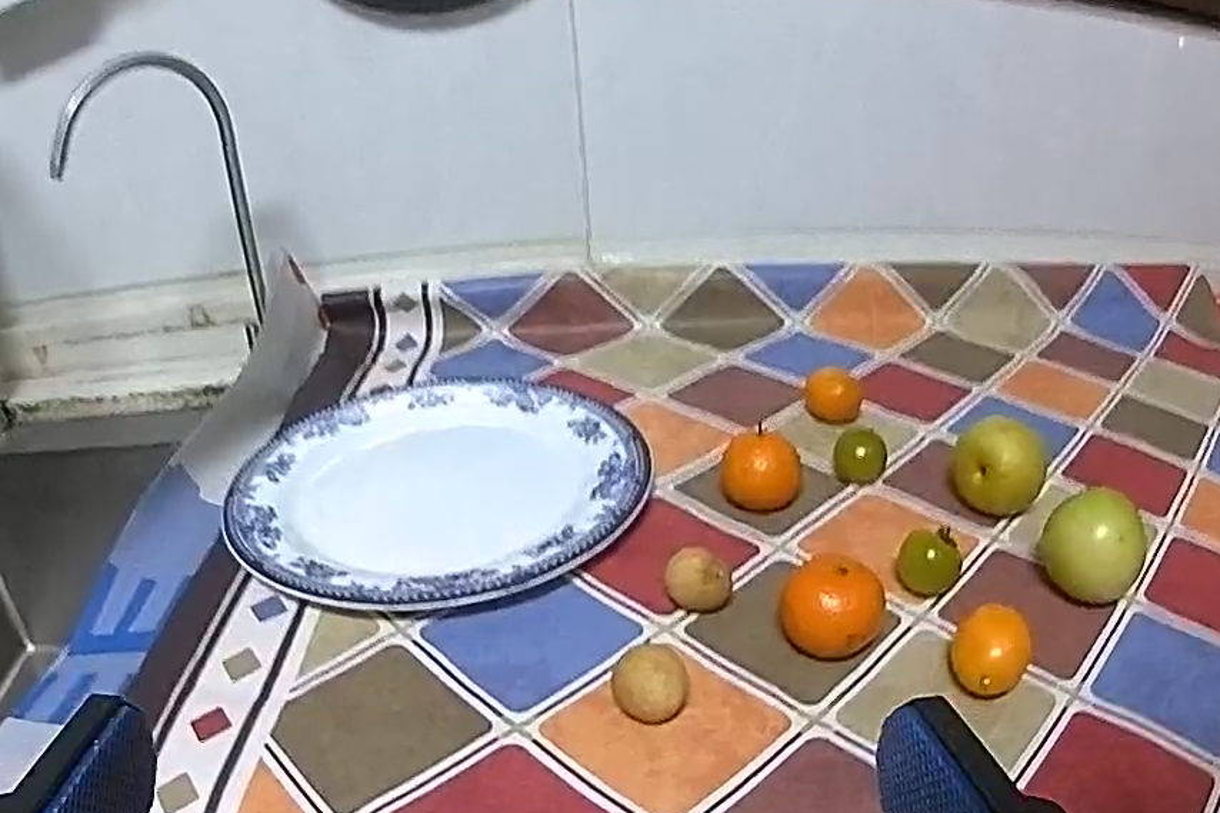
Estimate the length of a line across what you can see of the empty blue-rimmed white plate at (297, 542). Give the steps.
Real span ≈ 21.8 cm
Edge pixels: (222, 530), (650, 461)
Span in pixels = √((650 - 222)² + (530 - 461)²) = 434 px
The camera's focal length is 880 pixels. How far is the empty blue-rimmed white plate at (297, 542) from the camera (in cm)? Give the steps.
Depth = focal length · real span / span in pixels = 880 · 21.8 / 434 = 44.2 cm
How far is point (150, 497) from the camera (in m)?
0.46
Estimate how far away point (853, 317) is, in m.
0.60
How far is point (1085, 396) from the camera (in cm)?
48.7
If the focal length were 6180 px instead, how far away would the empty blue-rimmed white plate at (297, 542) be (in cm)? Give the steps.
Depth = focal length · real span / span in pixels = 6180 · 21.8 / 434 = 310.4 cm
